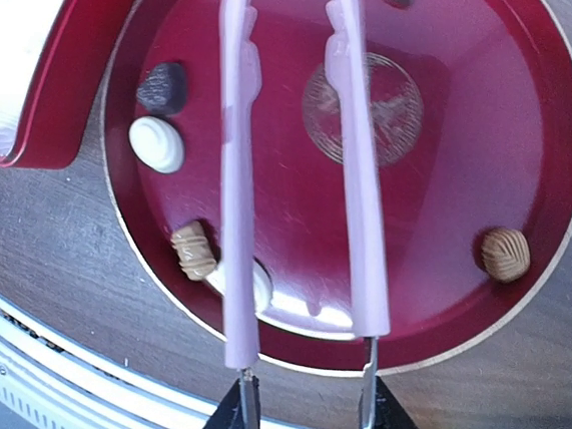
Please report the distance between the lens and the chocolate seen at (x=156, y=144). In centimeters, please.
~18.2cm

what is distance of the red plate seen at (x=459, y=122) to the camera
In centimeters, please.
~18.2cm

What's the depth to the surface at (x=62, y=337) in centimeters?
~21.8cm

